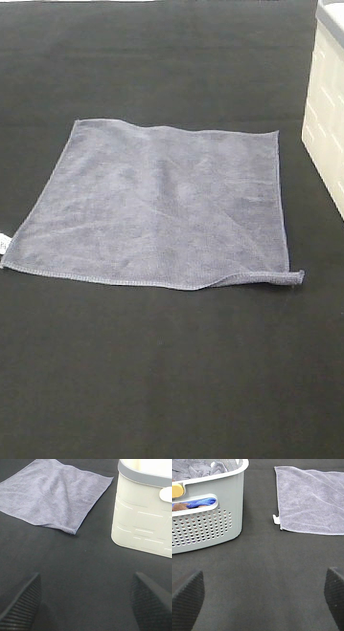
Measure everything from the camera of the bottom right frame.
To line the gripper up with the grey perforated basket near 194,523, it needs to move 5.2in left.
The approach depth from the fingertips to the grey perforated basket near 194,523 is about 9.5in.
